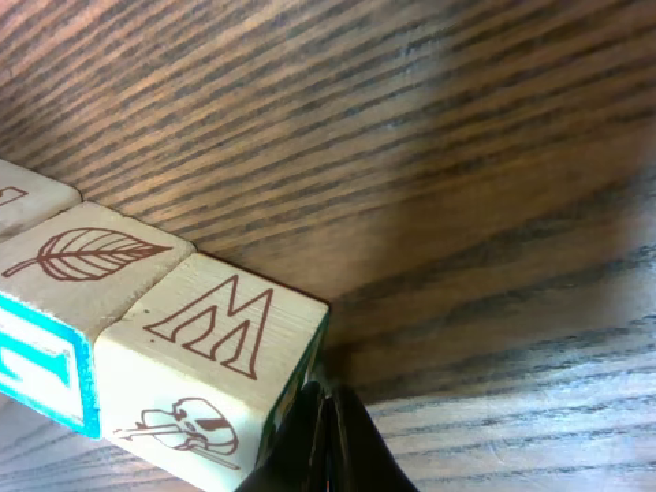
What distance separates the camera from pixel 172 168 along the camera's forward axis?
0.280 ft

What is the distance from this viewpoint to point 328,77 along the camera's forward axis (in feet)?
0.220

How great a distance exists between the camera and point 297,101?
0.231 feet

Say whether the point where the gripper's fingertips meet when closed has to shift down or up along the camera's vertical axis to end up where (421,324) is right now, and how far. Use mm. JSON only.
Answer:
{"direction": "up", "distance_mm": 20}

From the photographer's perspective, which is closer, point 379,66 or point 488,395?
point 379,66

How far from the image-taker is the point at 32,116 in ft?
0.301

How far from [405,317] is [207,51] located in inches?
2.28

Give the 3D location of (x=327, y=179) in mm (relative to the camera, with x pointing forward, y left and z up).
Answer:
(75, 0, 11)

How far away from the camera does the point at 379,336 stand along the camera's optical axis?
0.288 ft

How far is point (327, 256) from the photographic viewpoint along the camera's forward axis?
0.271 feet

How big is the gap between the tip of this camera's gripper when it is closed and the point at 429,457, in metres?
0.027

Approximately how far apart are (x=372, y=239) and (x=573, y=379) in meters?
0.043

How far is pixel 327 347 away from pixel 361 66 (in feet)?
0.185

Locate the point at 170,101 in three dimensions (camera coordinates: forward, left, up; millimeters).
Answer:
(79, 28, 26)

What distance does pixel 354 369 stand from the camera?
0.094m

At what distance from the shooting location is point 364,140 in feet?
0.229

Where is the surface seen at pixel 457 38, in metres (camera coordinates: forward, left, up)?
(0.059, -0.017, 0.028)

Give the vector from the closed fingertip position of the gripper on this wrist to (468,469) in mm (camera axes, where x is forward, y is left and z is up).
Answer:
(2, -31, -15)

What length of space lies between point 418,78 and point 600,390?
0.061 m

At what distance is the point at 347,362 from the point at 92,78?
7.5 cm

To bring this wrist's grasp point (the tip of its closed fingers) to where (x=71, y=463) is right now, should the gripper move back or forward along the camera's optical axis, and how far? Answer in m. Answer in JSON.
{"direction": "forward", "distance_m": 0.075}

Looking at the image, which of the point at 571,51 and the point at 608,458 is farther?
the point at 608,458

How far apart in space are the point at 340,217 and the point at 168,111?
37 millimetres

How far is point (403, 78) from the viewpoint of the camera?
0.208ft
